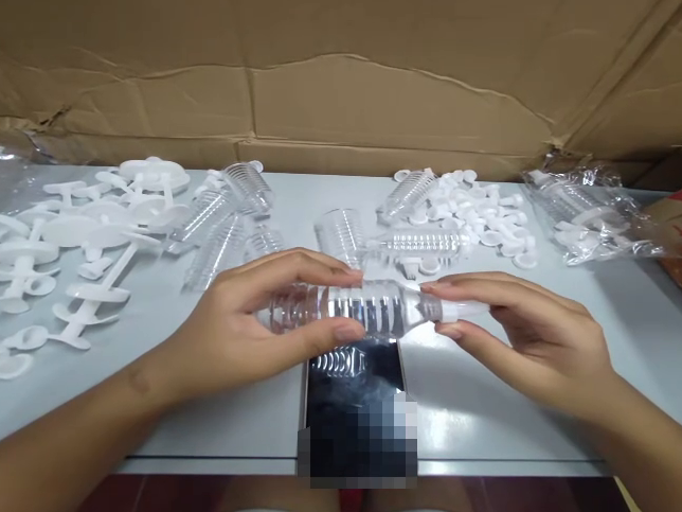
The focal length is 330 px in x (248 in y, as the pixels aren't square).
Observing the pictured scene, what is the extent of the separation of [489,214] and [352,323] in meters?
0.31

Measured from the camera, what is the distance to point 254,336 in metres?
0.17

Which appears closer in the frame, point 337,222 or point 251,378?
point 251,378

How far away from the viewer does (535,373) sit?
187 mm

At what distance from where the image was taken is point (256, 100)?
1.207ft

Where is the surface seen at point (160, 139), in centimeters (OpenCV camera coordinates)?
(-23.9, -20.4, 41.5)

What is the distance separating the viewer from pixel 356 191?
0.42 m

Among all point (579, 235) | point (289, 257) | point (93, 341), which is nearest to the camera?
point (289, 257)

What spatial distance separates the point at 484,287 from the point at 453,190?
291 mm

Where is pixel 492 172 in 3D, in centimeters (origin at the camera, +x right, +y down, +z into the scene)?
(21.8, -15.9, 46.0)

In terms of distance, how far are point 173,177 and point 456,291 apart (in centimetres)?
36.9

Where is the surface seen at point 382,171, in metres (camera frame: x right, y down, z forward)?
(0.058, -0.158, 0.451)

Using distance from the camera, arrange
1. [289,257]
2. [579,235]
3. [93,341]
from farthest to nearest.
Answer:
[579,235] > [93,341] > [289,257]

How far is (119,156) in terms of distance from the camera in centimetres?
43.3

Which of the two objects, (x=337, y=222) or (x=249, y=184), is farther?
(x=249, y=184)

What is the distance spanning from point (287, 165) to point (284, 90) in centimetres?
12.5

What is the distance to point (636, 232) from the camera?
393 mm

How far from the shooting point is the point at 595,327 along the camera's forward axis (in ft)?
0.58

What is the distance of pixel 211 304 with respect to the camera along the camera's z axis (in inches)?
7.00

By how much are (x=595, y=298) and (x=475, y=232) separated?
0.462 ft

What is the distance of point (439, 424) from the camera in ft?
0.94

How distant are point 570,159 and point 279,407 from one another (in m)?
0.50

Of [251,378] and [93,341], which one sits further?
[93,341]
